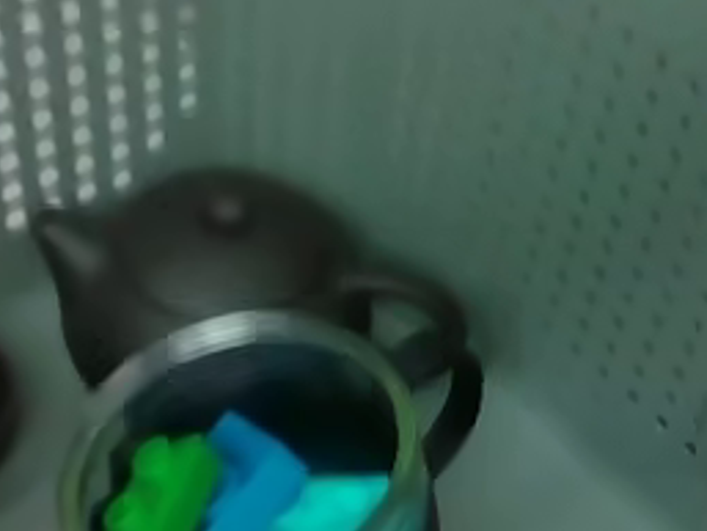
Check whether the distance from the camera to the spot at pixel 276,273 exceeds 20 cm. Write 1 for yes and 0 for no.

1

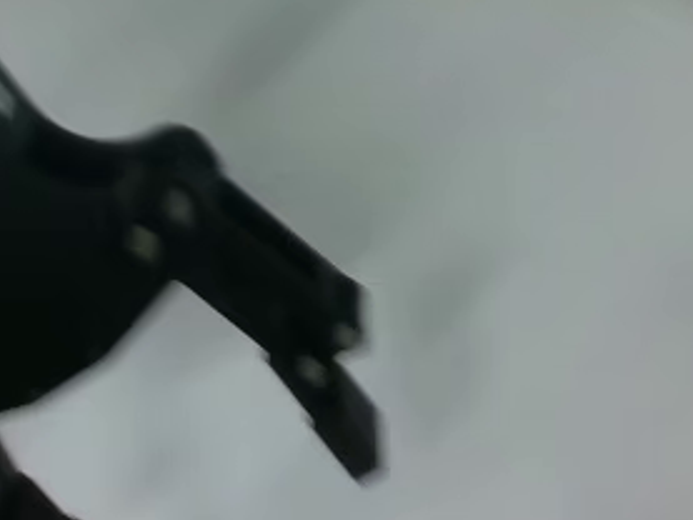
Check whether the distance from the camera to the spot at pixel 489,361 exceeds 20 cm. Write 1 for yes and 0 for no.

1

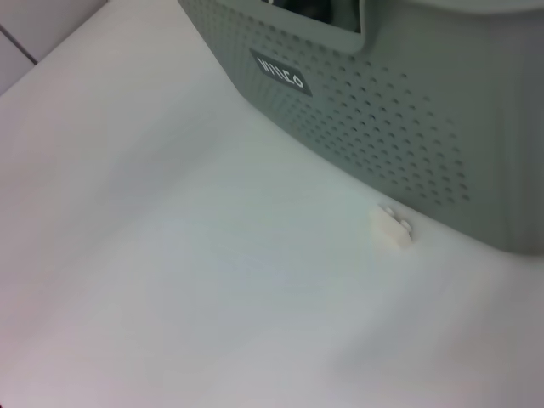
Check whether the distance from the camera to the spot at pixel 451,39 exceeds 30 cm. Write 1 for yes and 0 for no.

0

